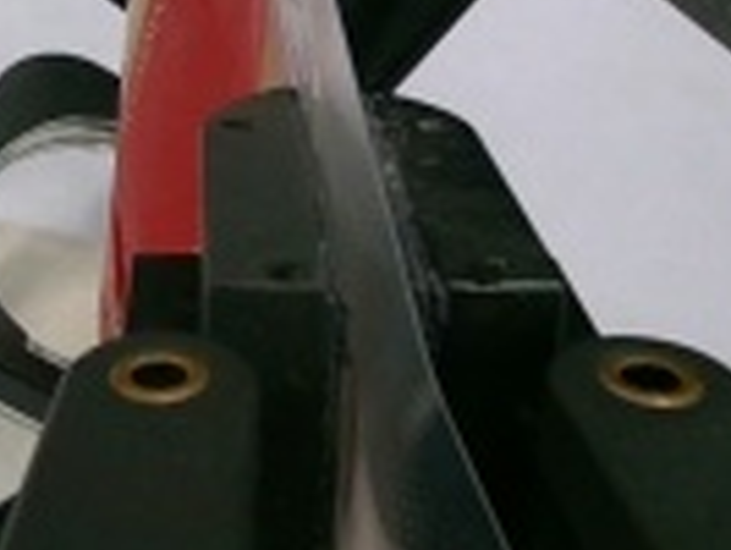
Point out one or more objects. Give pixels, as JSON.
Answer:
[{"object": "packet", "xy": [217, 13]}]

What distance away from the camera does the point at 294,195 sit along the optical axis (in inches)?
3.71

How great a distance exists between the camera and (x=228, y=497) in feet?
0.22

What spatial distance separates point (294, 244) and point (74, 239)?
0.25 meters

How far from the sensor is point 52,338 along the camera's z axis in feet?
1.01

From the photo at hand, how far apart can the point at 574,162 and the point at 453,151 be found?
1.055ft

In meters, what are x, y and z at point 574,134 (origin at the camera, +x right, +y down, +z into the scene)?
(0.072, -0.050, 0.429)

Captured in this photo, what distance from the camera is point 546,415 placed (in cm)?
7.9

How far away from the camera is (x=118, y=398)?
2.90 inches

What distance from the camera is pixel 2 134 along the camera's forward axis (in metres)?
0.23

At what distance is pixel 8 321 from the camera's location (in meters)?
0.22

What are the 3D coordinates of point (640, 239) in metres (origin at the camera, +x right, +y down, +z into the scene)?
(0.092, -0.013, 0.421)

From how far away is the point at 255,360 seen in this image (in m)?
0.08

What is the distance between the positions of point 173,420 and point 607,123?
38.4cm
